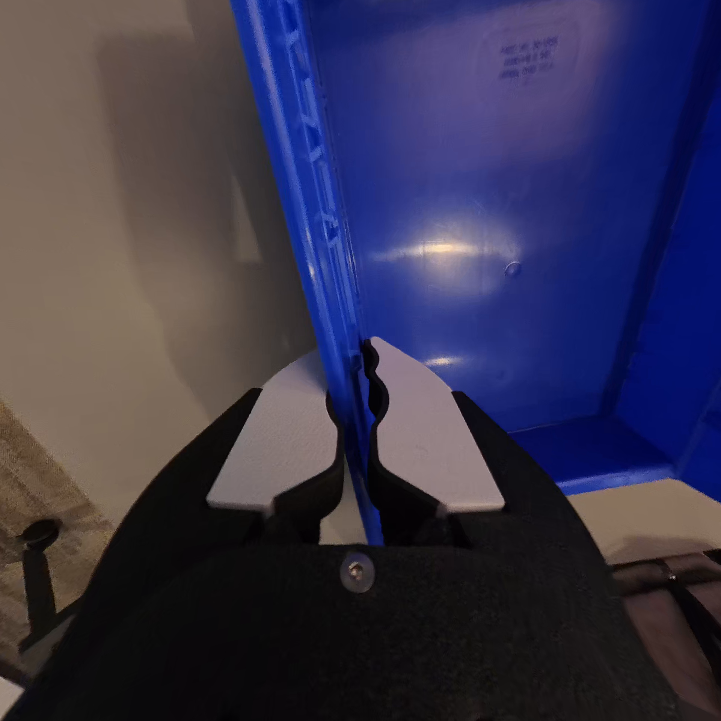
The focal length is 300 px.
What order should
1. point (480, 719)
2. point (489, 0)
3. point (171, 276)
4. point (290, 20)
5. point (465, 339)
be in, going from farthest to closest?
point (465, 339)
point (171, 276)
point (489, 0)
point (290, 20)
point (480, 719)

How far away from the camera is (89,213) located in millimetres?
151

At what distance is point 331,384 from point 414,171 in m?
0.122

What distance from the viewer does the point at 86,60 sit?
12.6 cm

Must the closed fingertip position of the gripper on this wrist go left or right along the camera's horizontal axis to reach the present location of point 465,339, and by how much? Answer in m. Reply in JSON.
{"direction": "right", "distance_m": 0.069}

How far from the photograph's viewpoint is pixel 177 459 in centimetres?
7.1

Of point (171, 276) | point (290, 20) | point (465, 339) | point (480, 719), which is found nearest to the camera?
point (480, 719)

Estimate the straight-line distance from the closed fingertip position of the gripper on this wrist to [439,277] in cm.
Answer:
7.1

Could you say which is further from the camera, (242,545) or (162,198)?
(162,198)

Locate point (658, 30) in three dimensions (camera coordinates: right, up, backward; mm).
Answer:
(132, 146, -134)

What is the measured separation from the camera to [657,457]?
204 mm

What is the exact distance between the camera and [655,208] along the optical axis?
169 millimetres

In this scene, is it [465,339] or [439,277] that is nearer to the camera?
[439,277]

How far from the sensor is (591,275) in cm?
18.4

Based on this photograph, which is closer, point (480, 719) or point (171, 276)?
point (480, 719)

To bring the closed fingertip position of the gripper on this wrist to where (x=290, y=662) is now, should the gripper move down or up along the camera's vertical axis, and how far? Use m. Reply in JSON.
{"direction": "down", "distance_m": 0.048}

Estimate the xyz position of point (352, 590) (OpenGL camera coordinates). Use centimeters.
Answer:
(-0.1, -3.6, -4.8)

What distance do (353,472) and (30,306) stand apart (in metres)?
0.205

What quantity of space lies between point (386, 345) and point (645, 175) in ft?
0.570

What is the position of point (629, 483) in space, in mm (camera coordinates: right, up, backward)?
(181, -83, -204)

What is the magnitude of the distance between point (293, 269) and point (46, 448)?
0.226m

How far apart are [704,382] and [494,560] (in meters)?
0.211

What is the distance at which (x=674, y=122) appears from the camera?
150 mm

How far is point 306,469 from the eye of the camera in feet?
0.229

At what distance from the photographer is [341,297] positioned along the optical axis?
0.111 meters

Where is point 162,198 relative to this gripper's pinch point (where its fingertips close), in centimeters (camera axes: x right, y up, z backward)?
(-9.8, 7.3, -0.7)

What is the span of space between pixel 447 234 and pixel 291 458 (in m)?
0.148
